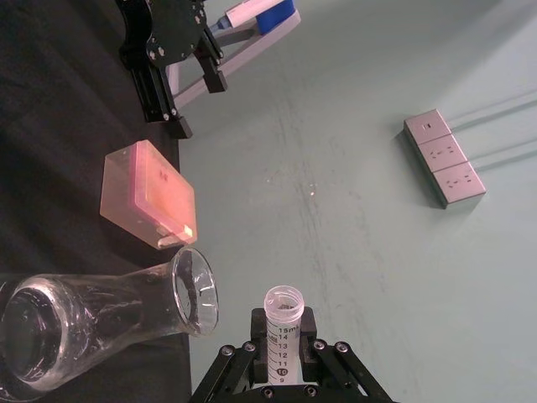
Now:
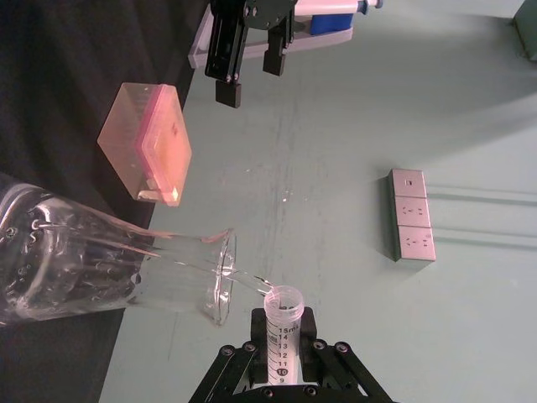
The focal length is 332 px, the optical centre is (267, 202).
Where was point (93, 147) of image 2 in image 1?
[99, 220]
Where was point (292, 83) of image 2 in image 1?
[278, 83]
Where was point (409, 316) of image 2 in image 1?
[482, 257]
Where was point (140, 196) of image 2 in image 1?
[160, 244]
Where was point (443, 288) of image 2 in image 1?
[507, 216]
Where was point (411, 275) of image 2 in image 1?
[467, 216]
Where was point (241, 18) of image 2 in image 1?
[150, 63]
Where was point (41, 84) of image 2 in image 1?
[28, 188]
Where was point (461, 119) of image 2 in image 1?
[458, 40]
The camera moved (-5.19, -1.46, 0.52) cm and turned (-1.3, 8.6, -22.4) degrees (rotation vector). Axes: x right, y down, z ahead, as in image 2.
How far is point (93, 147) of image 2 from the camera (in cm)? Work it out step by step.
In image 1: (99, 220)
Lens distortion: small
Corrected for the turn = (99, 220) rotated by (1.3, -8.6, 22.4) degrees = (40, 132)
Shift in x = 40 - 93 = -53 px
Pixels from centre = 40 - 267 = -227 px
Depth = (focal length * move right - pixels from centre * move ahead) / shift = (332 * (-5.19) - (-227) * 0.52) / (-53) = (-1723.08 - (-118.04)) / (-53) = -1605.04 / (-53) = 30.3 cm
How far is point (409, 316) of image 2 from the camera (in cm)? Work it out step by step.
In image 1: (482, 257)
Lens distortion: small
Corrected for the turn = (482, 257) rotated by (1.3, -8.6, 22.4) degrees = (385, 308)
Shift in x = 385 - 409 = -24 px
Pixels from centre = 385 - 267 = 118 px
Depth = (focal length * move right - pixels from centre * move ahead) / shift = (332 * (-5.19) - 118 * 0.52) / (-24) = (-1723.08 - 61.36) / (-24) = -1784.44 / (-24) = 74.4 cm
